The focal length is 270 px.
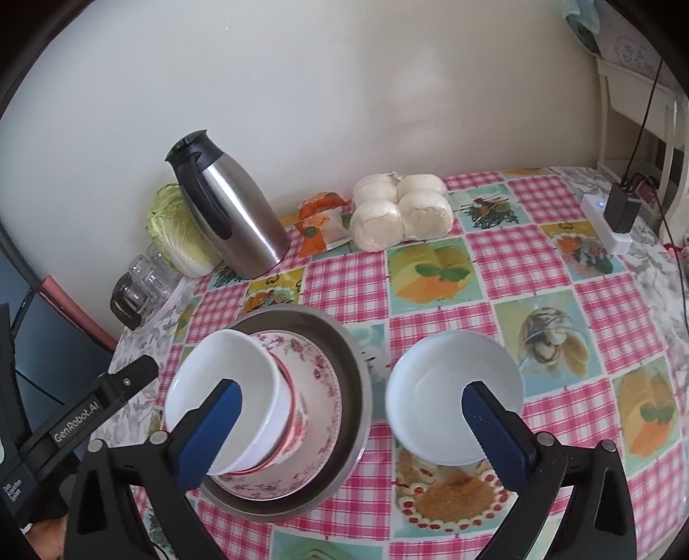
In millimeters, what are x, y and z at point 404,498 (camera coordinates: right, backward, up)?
(50, -191, -179)

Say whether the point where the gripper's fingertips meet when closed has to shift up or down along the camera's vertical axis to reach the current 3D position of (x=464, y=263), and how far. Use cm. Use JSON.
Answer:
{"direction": "up", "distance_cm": 8.8}

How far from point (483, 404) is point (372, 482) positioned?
0.183 meters

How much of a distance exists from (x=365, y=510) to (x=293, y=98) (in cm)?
61.1

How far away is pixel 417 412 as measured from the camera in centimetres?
21.6

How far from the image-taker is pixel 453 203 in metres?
0.404

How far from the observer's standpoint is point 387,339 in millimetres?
299

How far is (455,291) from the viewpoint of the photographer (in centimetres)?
30.3

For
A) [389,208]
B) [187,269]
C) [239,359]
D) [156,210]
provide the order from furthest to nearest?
[187,269] > [156,210] > [389,208] > [239,359]

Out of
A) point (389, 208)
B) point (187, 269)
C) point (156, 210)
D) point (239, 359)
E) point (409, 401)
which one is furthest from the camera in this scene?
point (187, 269)

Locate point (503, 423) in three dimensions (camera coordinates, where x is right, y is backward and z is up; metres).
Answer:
(0.052, -0.072, -0.041)

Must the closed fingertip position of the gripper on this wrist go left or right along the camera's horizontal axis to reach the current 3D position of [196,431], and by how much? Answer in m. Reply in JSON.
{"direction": "left", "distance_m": 0.052}

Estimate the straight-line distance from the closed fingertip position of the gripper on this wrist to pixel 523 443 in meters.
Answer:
0.087

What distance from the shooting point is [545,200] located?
340 millimetres

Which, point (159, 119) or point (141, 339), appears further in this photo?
point (141, 339)

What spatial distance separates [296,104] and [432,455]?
0.553 metres

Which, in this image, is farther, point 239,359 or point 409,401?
point 409,401

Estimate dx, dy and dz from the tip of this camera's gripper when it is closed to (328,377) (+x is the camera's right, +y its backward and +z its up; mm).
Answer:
(-20, -110, -32)

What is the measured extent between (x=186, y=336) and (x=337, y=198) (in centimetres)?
38.1

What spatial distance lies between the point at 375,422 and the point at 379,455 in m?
0.034

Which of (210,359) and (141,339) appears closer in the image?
(210,359)

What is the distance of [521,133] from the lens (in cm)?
37.7

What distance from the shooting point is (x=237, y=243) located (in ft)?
1.329

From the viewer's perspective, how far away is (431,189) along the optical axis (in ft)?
1.100

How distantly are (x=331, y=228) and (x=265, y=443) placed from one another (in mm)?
329

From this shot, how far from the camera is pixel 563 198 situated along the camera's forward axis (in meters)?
0.326

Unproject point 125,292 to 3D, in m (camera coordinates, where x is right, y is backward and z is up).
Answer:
(-0.563, -0.488, 0.028)
